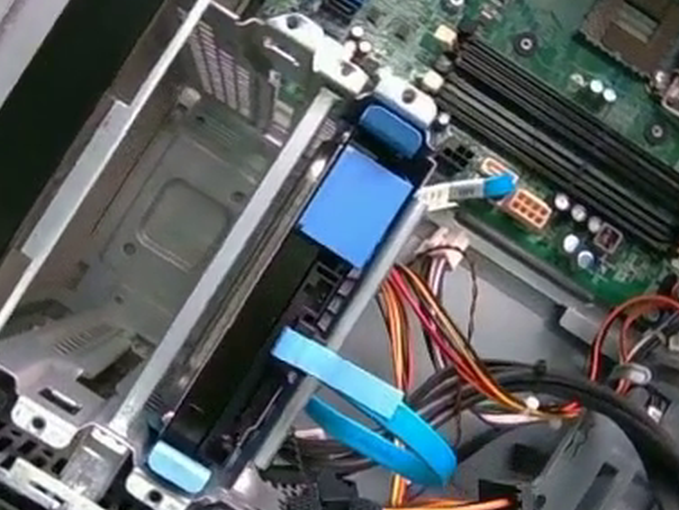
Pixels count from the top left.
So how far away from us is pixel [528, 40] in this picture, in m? 0.341 m.
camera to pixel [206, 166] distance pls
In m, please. 0.337 m.
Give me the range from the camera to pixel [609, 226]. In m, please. 0.339 m.
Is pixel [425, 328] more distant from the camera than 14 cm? Yep.
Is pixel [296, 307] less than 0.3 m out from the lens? Yep.
